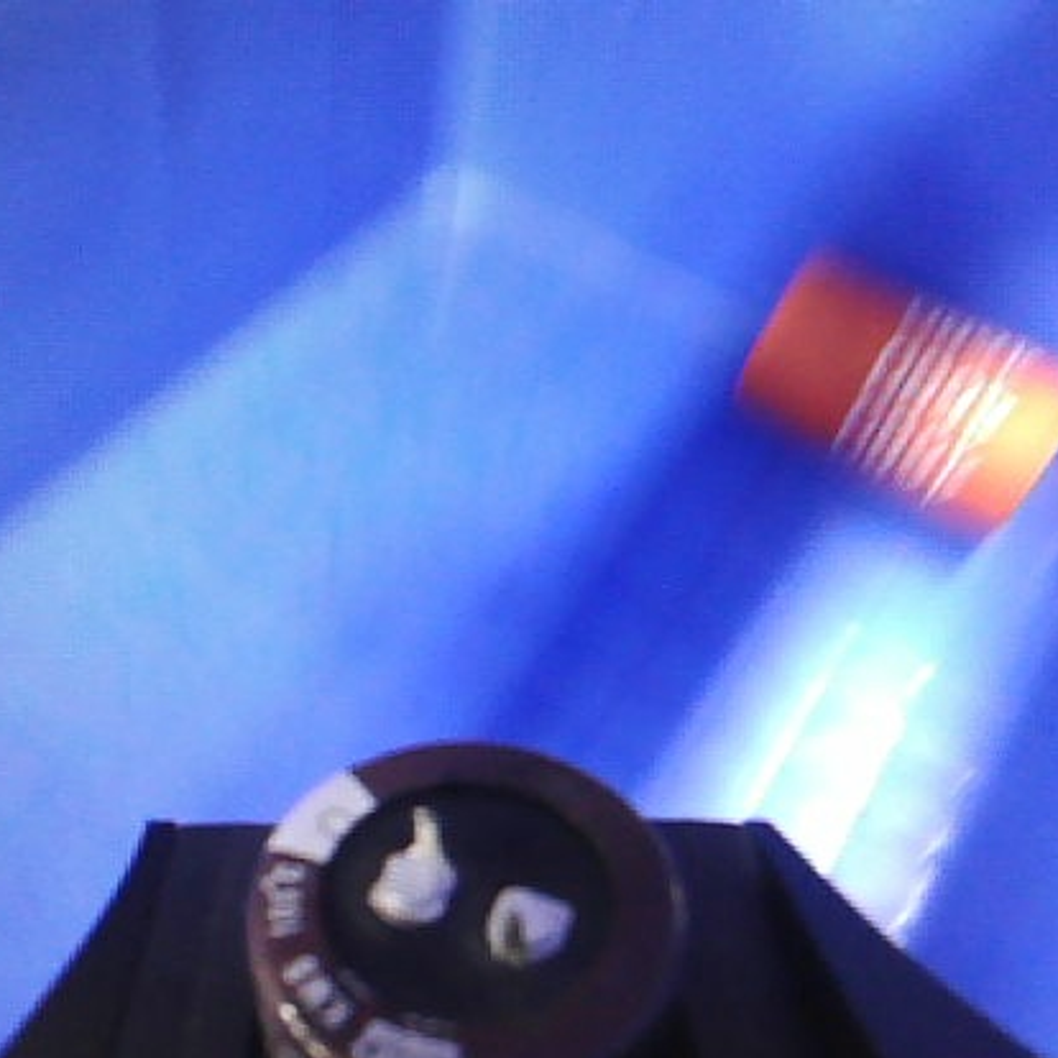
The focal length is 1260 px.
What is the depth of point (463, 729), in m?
0.297
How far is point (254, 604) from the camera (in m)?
0.309
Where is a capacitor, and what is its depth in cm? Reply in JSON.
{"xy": [463, 934], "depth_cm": 8.3}
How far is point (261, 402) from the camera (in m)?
0.341
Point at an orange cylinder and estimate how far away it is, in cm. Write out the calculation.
Location: (918, 394)
Edge pixels: (777, 306), (1047, 467)
Span in the image = sqrt((1047 - 777)**2 + (467 - 306)**2) = 314 px
True span ~ 8.4 cm
Depth = focal length * true span / span in the image = 1260 * 8.4 / 314 = 33.7 cm
